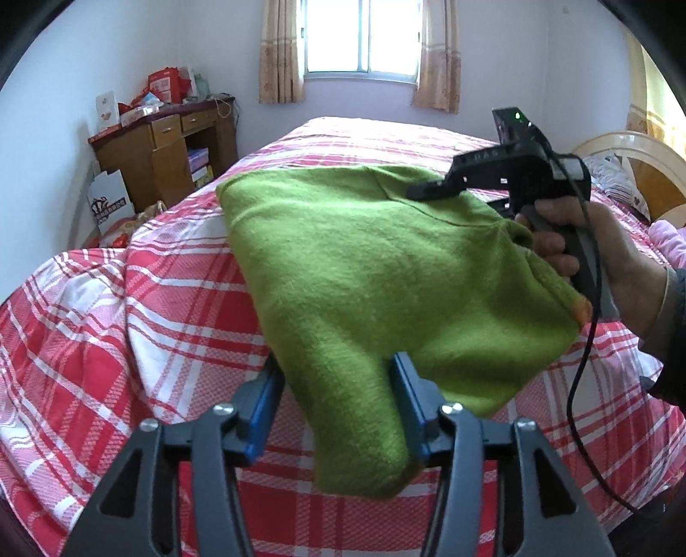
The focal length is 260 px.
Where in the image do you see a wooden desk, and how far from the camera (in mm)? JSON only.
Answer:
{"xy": [167, 158], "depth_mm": 1103}

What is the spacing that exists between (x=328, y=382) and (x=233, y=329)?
0.087 m

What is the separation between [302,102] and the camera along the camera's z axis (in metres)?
1.671

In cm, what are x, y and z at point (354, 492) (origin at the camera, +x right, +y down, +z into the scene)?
(0.7, 7.2, 7.4)

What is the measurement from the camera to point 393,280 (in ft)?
0.393

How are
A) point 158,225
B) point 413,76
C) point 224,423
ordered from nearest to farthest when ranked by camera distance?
point 224,423 < point 158,225 < point 413,76

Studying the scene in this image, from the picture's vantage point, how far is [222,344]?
145 millimetres

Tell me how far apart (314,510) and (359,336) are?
0.286ft

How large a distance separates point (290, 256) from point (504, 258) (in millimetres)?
118

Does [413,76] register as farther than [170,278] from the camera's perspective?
Yes

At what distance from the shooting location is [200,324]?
6.01 inches

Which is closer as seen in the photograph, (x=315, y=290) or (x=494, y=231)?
(x=315, y=290)

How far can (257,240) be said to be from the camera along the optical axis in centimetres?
13.1

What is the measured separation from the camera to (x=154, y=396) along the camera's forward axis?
10.6cm

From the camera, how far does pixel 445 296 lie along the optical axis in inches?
4.84

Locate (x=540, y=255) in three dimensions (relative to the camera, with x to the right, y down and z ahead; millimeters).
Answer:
(143, -25, 139)

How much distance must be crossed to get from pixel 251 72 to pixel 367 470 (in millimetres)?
2387

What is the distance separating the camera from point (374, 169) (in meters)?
0.220

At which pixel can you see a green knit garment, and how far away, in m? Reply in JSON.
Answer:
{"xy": [377, 274], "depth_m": 0.119}

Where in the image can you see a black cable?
(598,285)
